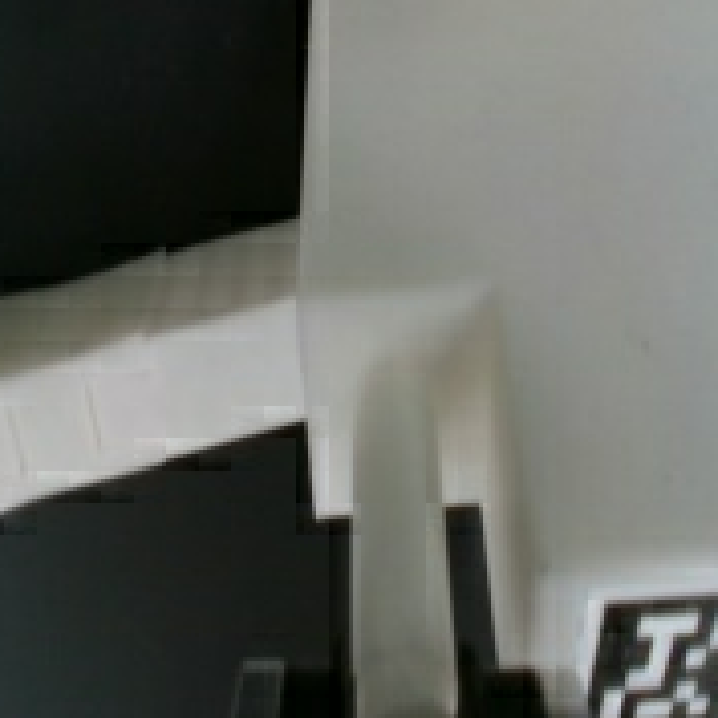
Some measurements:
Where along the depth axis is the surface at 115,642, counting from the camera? Depth: 0.223 m.
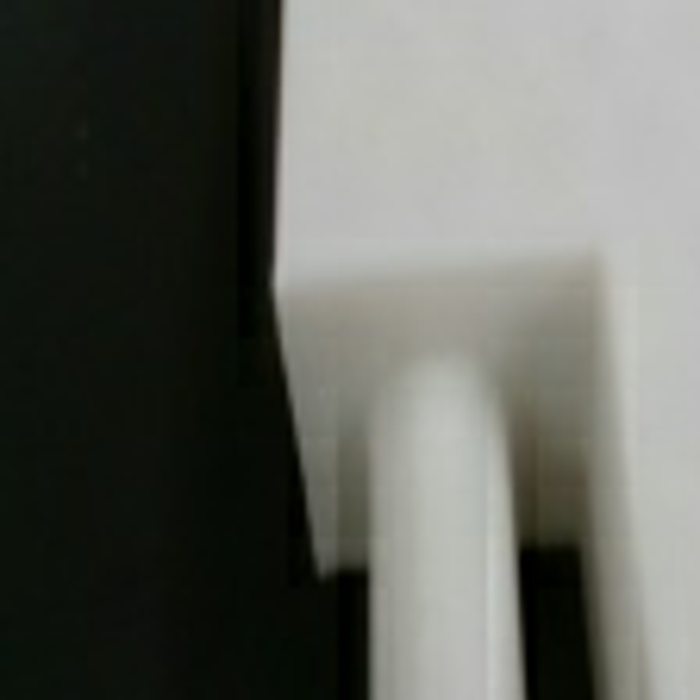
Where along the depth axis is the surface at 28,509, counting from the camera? Depth: 0.124 m.
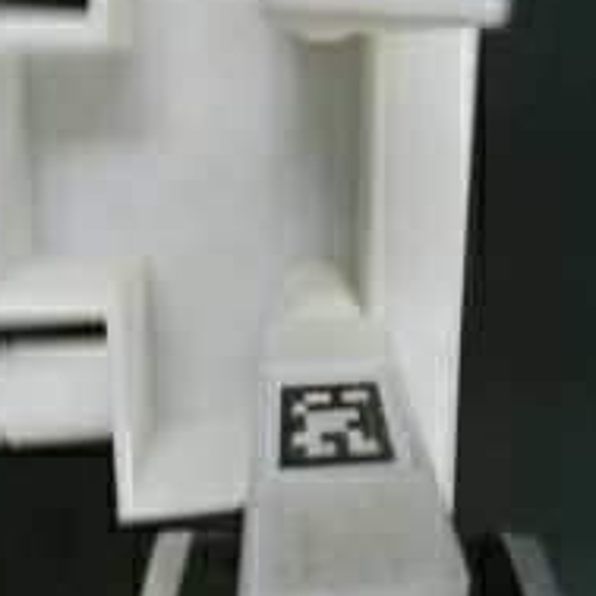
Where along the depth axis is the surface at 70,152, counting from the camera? Depth: 0.145 m.
